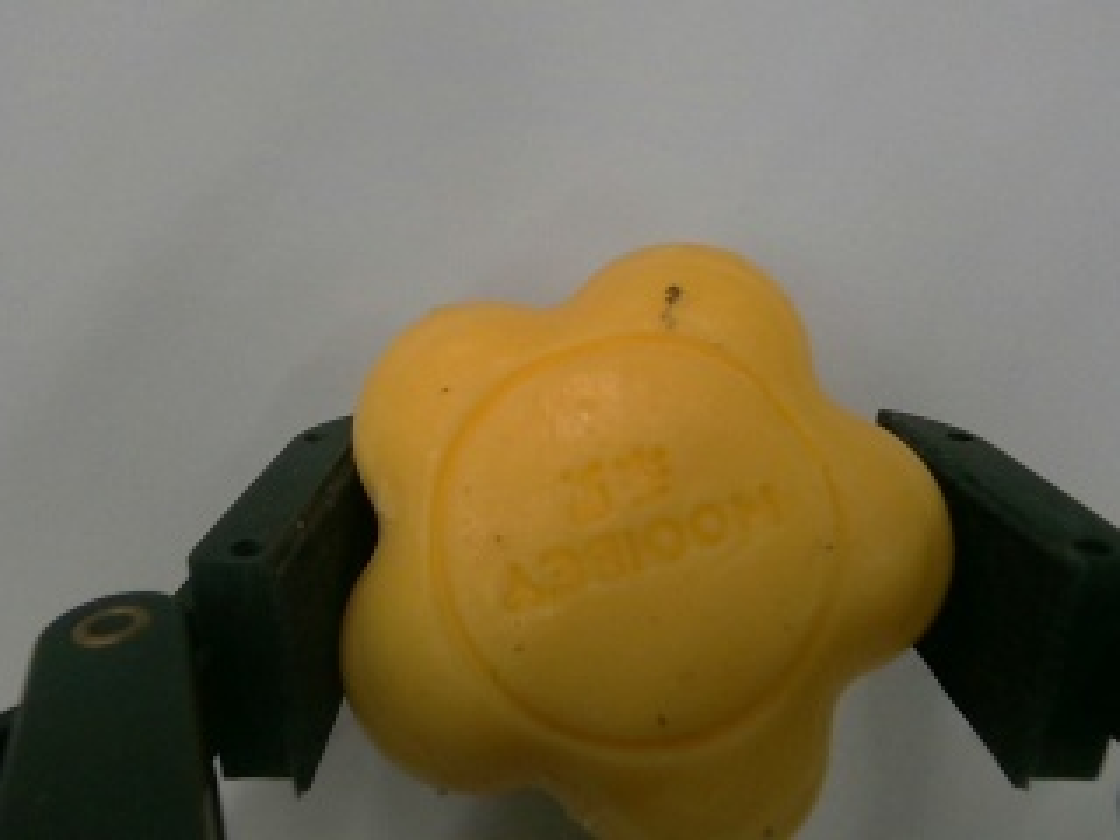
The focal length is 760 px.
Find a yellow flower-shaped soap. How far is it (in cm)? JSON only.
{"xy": [666, 547], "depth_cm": 6.2}
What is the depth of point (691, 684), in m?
0.062
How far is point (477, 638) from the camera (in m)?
0.061
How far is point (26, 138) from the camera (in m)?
0.120
